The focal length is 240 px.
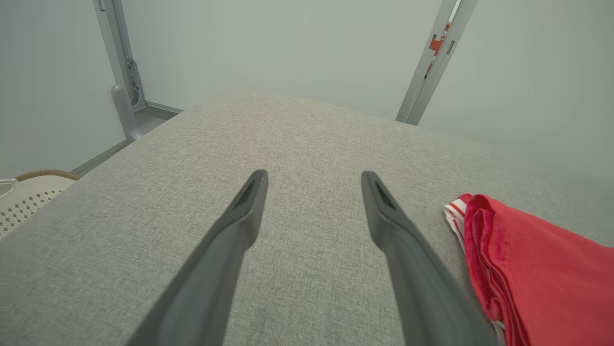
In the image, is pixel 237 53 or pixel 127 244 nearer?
pixel 127 244

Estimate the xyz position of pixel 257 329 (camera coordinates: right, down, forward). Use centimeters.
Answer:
(-3.2, 10.7, 14.9)

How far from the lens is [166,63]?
31.85 inches

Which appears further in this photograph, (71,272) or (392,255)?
(71,272)

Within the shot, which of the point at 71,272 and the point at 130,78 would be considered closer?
the point at 71,272

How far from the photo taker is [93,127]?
58.7 cm

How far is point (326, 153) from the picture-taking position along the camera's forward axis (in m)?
0.302

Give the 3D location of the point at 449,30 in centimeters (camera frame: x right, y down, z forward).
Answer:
(36.8, -34.8, 58.6)

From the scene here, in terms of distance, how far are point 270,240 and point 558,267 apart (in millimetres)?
231

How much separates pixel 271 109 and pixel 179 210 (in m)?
0.234

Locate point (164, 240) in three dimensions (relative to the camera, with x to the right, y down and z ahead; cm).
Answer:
(-11.5, 6.0, 18.5)

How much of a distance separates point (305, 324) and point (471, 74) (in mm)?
746

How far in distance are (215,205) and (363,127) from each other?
26.4 centimetres

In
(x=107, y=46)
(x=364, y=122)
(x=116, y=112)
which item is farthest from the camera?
(x=116, y=112)

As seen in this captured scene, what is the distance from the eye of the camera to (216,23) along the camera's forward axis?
2.292 ft

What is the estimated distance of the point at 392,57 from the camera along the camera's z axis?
65.2 centimetres

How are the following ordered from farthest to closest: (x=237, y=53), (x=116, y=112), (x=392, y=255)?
(x=237, y=53) > (x=116, y=112) > (x=392, y=255)

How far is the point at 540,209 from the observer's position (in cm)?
27.5

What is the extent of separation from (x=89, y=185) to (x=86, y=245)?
3.23 inches

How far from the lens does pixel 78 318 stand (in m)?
0.138

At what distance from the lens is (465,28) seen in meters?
0.575

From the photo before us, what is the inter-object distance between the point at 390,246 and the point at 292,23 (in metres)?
0.727

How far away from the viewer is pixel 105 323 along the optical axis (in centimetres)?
13.9
